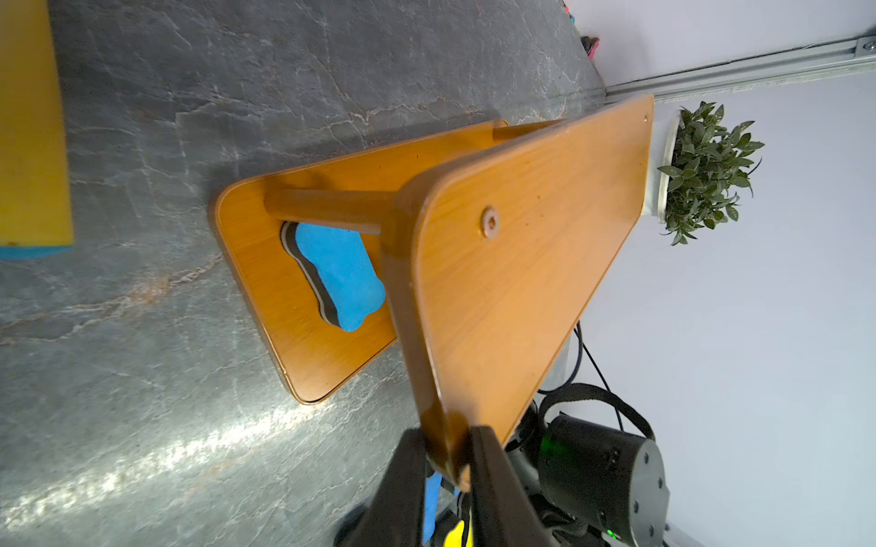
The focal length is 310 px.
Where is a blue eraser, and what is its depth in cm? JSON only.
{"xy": [330, 253], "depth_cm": 16.8}
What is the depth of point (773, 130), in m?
0.536
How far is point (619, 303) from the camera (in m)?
0.687
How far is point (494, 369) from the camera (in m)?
0.097
